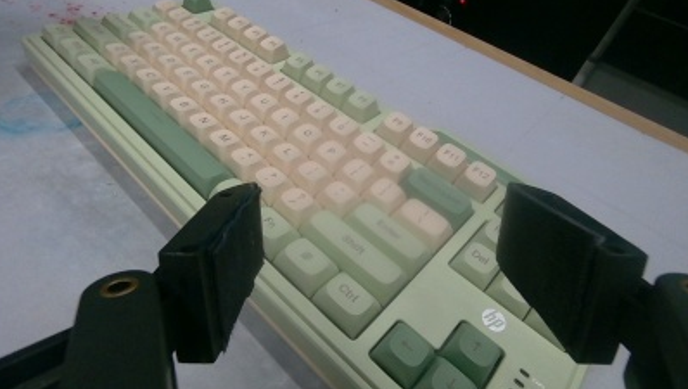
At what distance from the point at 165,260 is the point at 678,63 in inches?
67.12

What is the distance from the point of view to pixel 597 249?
0.224 feet

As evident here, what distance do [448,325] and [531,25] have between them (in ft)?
5.70

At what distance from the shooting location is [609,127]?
35.1 cm

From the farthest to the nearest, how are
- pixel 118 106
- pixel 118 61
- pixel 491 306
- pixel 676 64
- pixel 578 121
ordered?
pixel 676 64, pixel 578 121, pixel 118 61, pixel 118 106, pixel 491 306

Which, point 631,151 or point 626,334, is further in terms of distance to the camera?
point 631,151

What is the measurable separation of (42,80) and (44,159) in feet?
0.28

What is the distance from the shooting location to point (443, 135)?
23.5 centimetres

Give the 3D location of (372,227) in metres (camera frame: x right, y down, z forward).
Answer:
(0.013, 0.015, 0.172)

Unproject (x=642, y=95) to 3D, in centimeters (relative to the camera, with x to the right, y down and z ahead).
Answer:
(108.4, -35.8, 133.9)

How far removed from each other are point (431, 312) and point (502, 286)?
35 mm

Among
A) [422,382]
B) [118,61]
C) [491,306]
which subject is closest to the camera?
[422,382]

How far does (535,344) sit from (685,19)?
1.57m

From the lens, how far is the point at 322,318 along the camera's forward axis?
0.14 m

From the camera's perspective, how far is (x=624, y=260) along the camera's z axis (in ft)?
0.22

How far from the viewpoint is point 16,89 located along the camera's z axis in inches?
9.63

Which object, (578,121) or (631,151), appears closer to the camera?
(631,151)

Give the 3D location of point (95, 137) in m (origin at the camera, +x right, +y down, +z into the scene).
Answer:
(-0.148, -0.034, 0.226)

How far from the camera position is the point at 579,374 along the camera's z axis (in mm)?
143

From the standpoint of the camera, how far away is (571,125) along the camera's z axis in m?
0.34

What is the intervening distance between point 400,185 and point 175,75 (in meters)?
0.15

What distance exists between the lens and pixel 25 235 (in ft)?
0.57

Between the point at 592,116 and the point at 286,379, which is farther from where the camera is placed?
the point at 592,116
